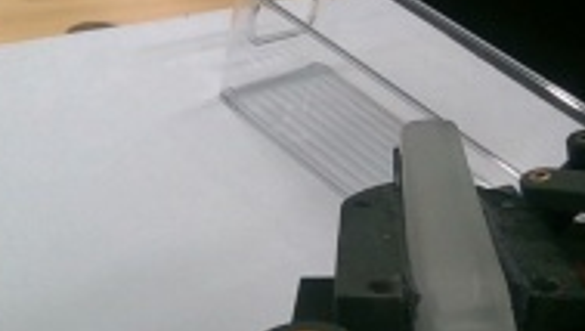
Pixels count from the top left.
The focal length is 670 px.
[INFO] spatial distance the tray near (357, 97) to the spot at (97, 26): 7.3 inches
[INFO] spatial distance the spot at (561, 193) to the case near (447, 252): 2.8 inches
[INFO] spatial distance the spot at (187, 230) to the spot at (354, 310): 9.6 inches
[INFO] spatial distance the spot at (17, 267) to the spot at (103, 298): 1.4 inches
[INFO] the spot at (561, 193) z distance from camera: 5.7 inches
